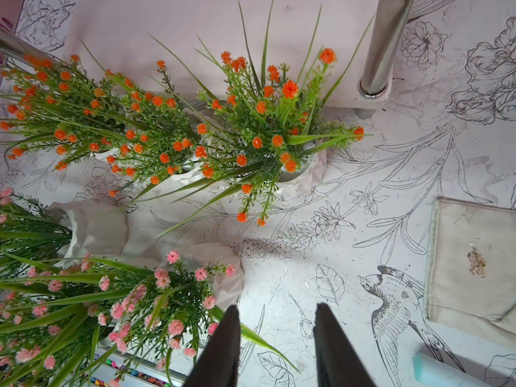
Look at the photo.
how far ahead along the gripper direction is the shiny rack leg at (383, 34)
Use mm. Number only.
156
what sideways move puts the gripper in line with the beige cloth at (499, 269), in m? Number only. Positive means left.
-0.240
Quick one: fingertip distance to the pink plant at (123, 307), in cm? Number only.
16.3
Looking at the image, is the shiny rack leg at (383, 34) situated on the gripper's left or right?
right
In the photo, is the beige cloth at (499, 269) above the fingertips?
yes
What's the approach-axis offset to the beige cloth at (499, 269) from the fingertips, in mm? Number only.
136
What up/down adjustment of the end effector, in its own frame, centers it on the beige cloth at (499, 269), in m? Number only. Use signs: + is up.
-0.110
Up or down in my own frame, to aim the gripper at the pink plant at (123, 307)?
down
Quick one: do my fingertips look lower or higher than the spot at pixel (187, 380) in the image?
higher
